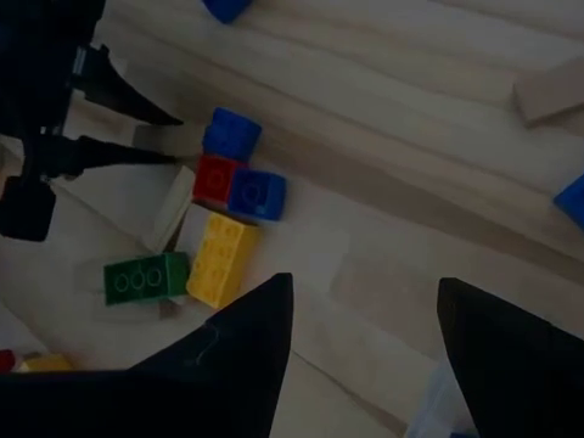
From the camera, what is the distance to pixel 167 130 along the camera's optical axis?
13.80 inches

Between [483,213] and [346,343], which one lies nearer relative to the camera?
[483,213]

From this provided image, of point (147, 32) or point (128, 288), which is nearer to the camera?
point (128, 288)

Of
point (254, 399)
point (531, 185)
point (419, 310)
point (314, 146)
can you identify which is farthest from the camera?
point (314, 146)

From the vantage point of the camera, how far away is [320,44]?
0.951ft

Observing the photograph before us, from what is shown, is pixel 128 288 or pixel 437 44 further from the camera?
pixel 128 288

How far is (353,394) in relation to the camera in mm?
257

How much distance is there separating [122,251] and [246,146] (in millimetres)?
155

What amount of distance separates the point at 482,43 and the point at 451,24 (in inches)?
0.95

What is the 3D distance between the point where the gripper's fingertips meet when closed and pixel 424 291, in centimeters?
15.0

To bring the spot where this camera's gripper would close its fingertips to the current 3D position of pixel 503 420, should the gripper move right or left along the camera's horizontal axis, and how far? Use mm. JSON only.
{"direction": "right", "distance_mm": 18}

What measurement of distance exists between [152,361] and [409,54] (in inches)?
10.13

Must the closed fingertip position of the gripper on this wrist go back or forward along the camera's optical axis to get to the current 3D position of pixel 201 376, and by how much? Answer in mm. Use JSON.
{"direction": "back", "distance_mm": 51}

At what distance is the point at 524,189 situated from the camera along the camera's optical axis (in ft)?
0.721

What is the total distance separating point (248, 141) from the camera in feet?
0.979

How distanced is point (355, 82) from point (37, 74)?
196 millimetres

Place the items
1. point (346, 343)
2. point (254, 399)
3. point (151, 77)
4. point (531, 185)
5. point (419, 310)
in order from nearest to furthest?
point (254, 399)
point (531, 185)
point (419, 310)
point (346, 343)
point (151, 77)

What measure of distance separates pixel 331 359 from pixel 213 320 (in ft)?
0.680

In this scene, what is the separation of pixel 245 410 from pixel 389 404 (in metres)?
0.210

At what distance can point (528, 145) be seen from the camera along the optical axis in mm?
221

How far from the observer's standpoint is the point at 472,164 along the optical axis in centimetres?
23.4

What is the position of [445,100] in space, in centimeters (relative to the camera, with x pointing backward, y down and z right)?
(-24.5, -7.6, 9.9)

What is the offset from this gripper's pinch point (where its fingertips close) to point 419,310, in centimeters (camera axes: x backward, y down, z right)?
(-13.5, 3.9, 5.8)

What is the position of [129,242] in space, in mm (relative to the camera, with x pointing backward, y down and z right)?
(-359, 21, -140)

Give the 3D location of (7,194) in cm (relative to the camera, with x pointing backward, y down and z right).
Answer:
(-26.4, -1.6, -17.6)

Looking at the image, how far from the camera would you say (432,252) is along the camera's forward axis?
24.1 cm

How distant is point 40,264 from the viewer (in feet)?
1.345
